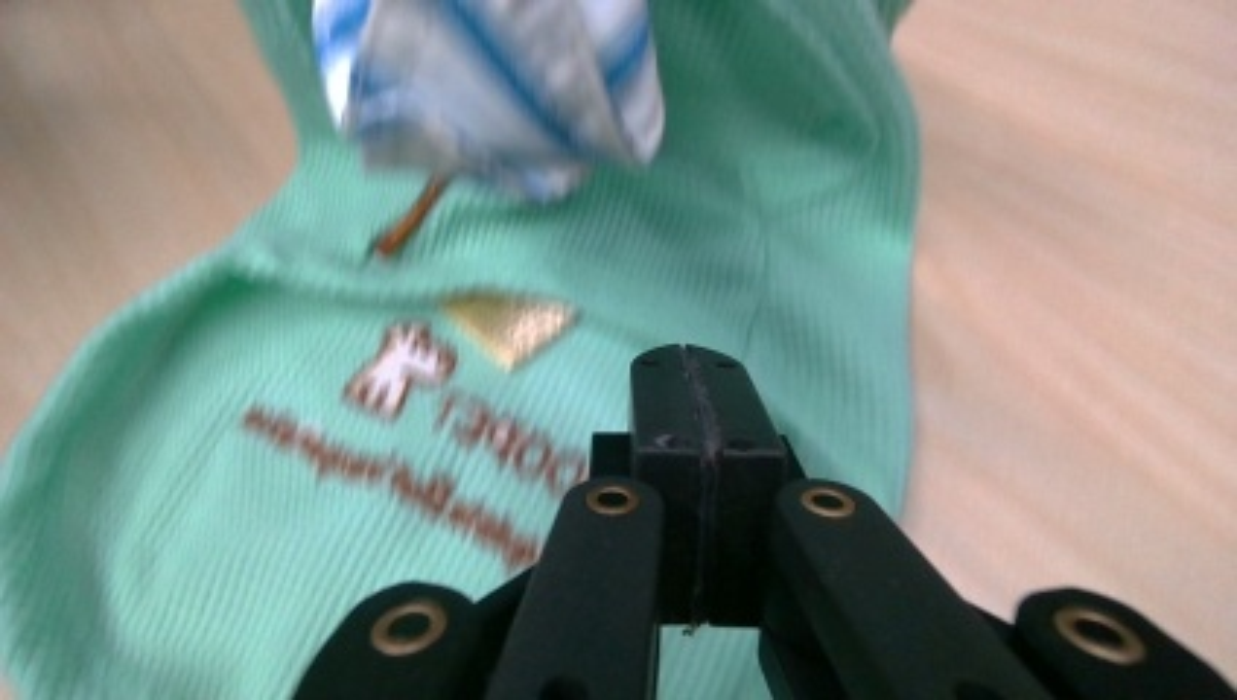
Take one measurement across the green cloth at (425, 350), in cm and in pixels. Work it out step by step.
Actual size ~ 19.8 cm
Edges: (80, 350), (905, 350)
Size in the image = 905 - 80 = 825 px
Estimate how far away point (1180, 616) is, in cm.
11.4
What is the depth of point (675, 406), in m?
0.082
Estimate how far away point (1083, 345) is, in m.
0.141
